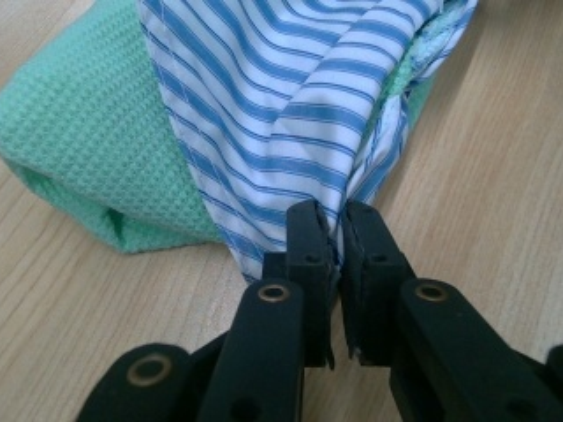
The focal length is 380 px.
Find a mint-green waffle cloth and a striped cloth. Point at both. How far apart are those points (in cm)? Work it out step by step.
Mint-green waffle cloth: pixel (73, 123), depth ≈ 10.2 cm
Striped cloth: pixel (273, 67), depth ≈ 12.4 cm
Gap in the image plane ≈ 5.8 cm
Depth gap = 12.4 - 10.2 = 2.2 cm
Total distance = √(gap in the image plane² + depth gap²) = √(5.8² + 2.2²) = 6.2 cm
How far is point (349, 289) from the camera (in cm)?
8.4
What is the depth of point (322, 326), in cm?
7.6
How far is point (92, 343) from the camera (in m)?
0.11
